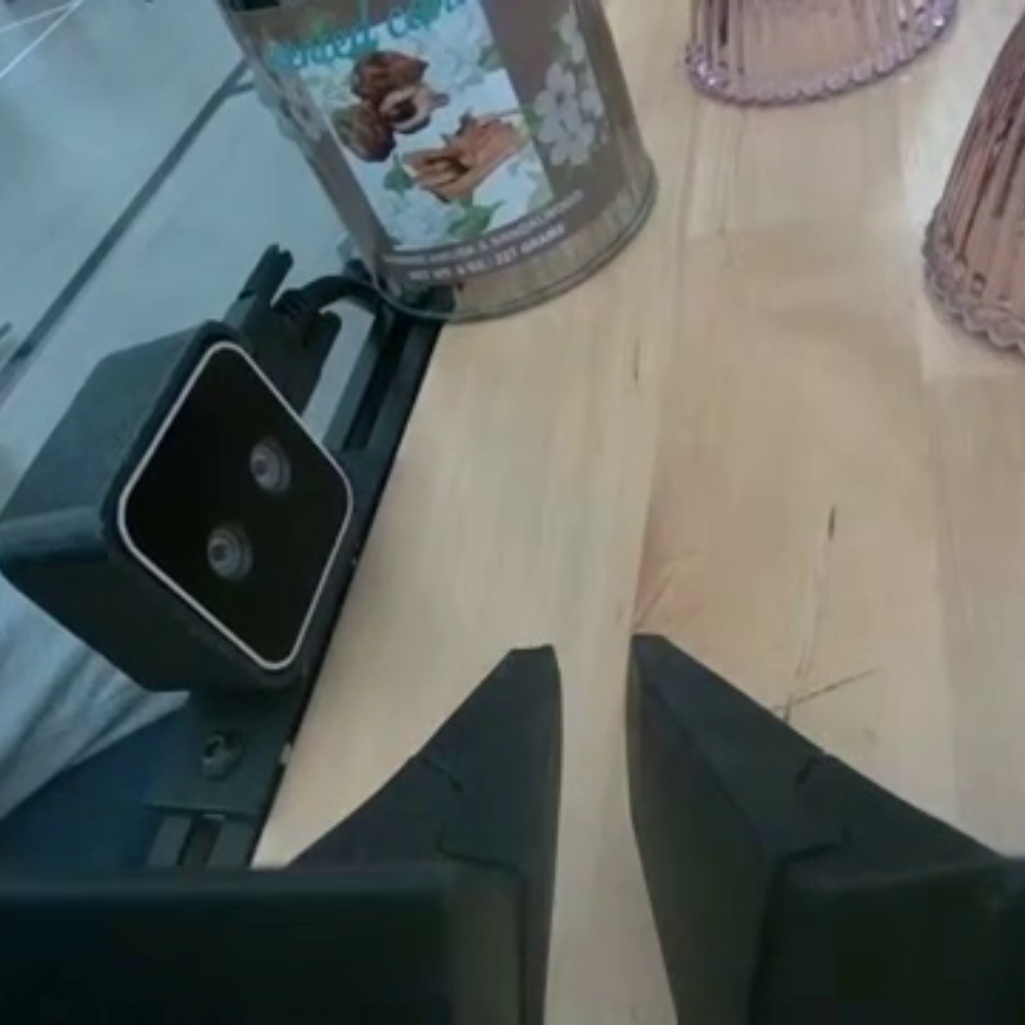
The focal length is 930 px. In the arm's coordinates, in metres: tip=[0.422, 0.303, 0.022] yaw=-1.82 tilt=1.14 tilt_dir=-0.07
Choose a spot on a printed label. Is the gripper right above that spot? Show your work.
Printed label: at (448, 143)
Where the gripper would land: (663, 794)
Gap right in the picture ≈ -0.020 m
Gap up in the picture ≈ 0.123 m
Picture right, in the arm's axes = (cos(yaw), sin(yaw)) = (cos(-1.82), sin(-1.82)) = (-0.247, -0.969)
Picture up, in the arm's axes = (-sin(yaw), cos(yaw)) = (0.969, -0.247)
Move = gap right × picture right + gap up × picture up = -0.020 × (-0.247, -0.969) + 0.123 × (0.969, -0.247) = (0.124, -0.011) m
Goal = tip + move = (0.422, 0.303) + (0.124, -0.011) = (0.546, 0.292) m
Distance to move = √(0.124² + (-0.011)²) = 0.124 m
Lined up (within 0.02 m)? 0.124 ≥ 0.02, so no
